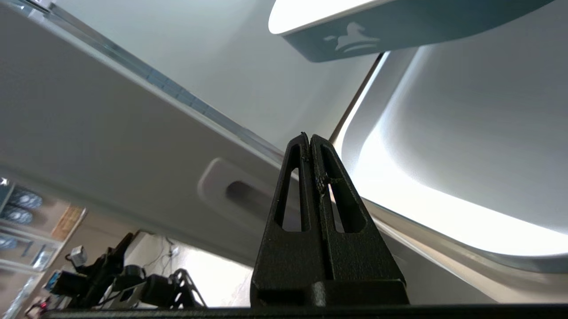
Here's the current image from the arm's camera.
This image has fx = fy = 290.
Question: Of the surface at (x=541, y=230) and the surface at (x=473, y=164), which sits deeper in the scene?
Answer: The surface at (x=473, y=164).

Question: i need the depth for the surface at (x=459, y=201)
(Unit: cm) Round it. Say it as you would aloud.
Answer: Thirty-four centimetres.

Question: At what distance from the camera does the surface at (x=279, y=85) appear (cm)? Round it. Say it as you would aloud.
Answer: Fifty-one centimetres.

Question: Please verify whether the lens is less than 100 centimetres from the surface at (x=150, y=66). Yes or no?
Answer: Yes.

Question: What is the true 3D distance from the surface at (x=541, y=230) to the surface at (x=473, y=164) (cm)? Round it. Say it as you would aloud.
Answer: Eleven centimetres.

